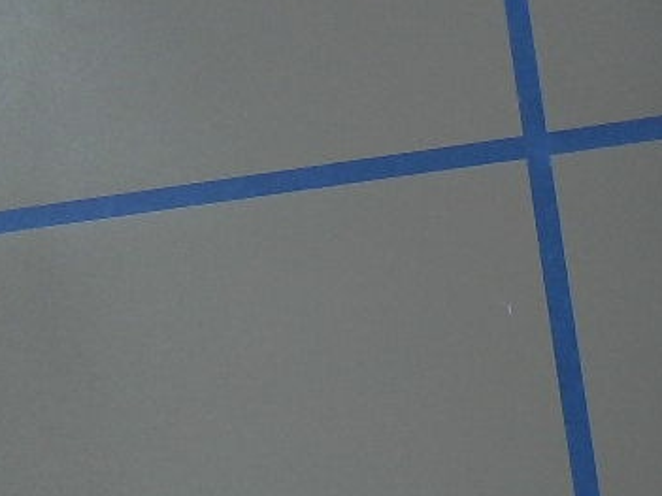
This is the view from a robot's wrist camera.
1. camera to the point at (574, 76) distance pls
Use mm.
369
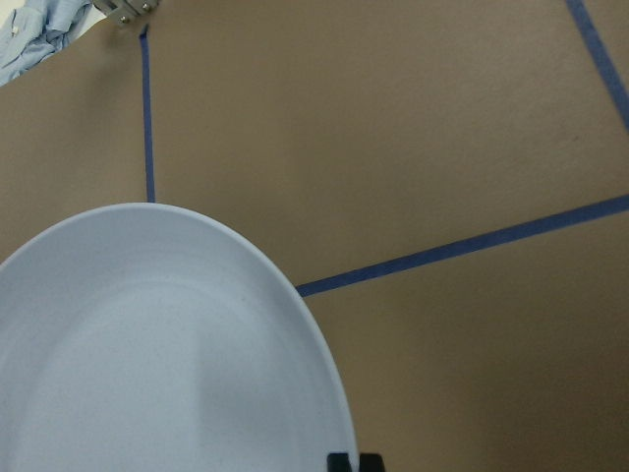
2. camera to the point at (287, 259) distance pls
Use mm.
375
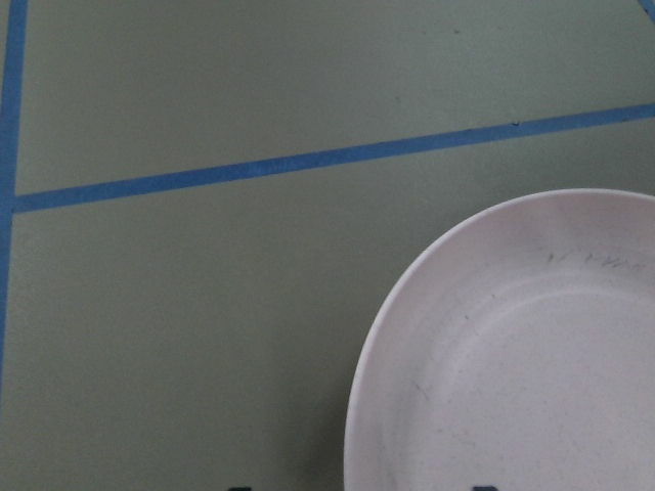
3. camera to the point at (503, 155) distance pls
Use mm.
255
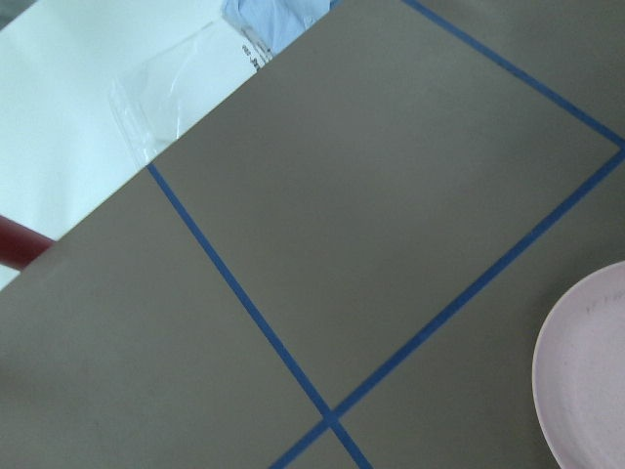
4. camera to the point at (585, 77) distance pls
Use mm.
497
